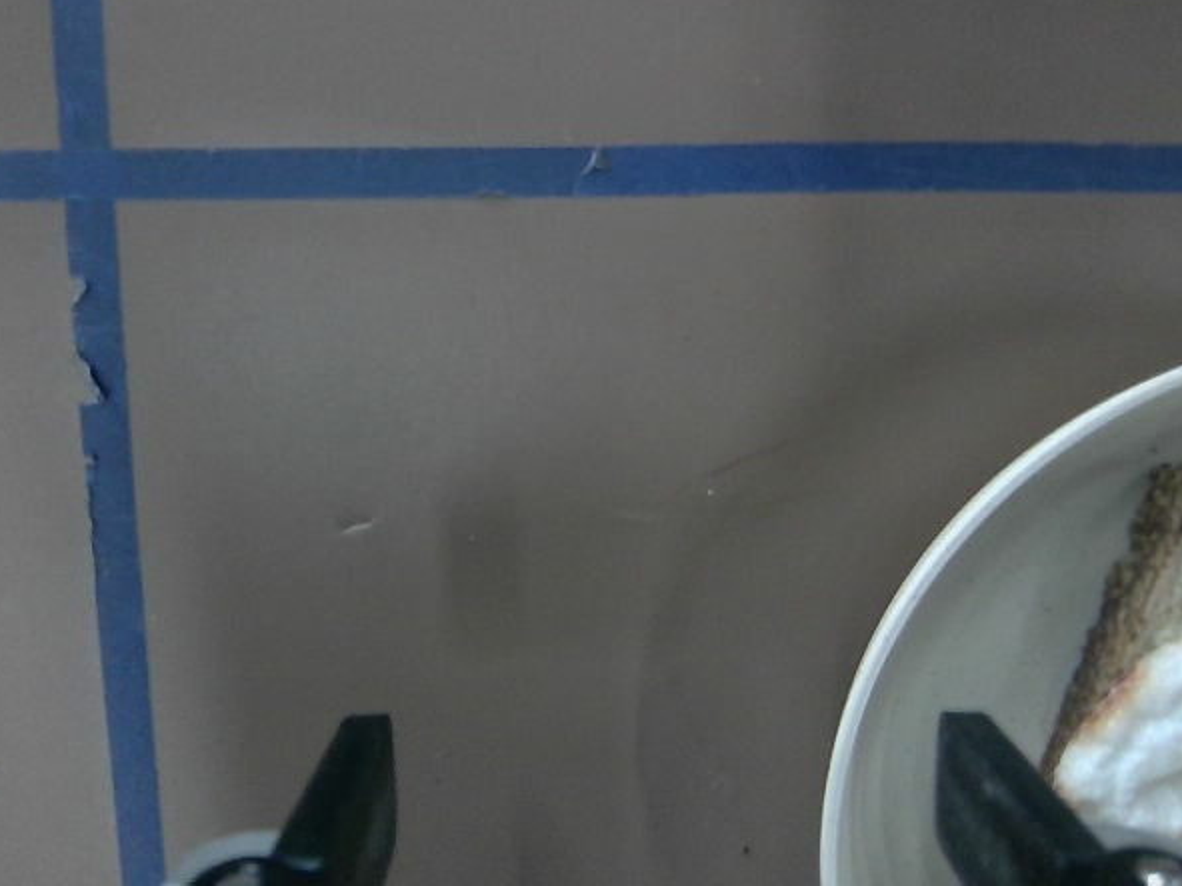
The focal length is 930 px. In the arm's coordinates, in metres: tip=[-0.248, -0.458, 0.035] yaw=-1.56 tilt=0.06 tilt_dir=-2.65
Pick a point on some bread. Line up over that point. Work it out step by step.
Bread: at (1133, 751)
Spot straight below the gripper: (636, 640)
Error right in the image ~ 0.096 m
Error up in the image ~ -0.014 m
Image right, in the arm's axes = (cos(yaw), sin(yaw)) = (cos(-1.56), sin(-1.56)) = (0.011, -1.000)
Image up, in the arm's axes = (-sin(yaw), cos(yaw)) = (1.000, 0.011)
Move = error right * image right + error up * image up = 0.096 * (0.011, -1.000) + (-0.014) * (1.000, 0.011) = (-0.013, -0.096) m
Goal = tip + move = (-0.248, -0.458) + (-0.013, -0.096) = (-0.261, -0.554) m
Length of the move = sqrt((-0.013)**2 + (-0.096)**2) = 0.097 m
Lined up to begin with (within 0.02 m)? 0.097 >= 0.02, so no
